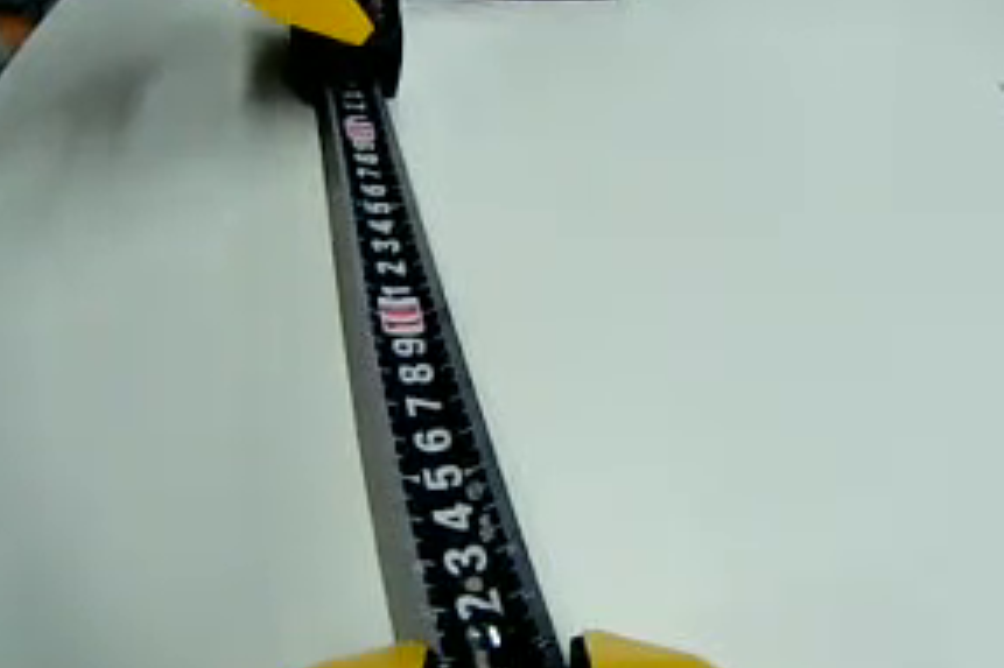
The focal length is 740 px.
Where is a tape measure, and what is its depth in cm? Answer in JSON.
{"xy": [456, 564], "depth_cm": 13.6}
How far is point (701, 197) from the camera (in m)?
0.254
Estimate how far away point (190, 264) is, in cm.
21.6
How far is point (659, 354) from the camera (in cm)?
19.7
